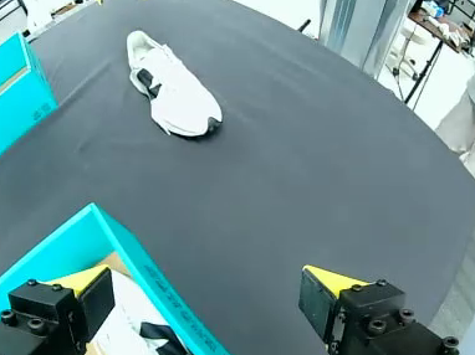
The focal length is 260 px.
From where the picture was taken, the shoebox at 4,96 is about 440 millimetres away.
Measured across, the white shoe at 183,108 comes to 94 millimetres.
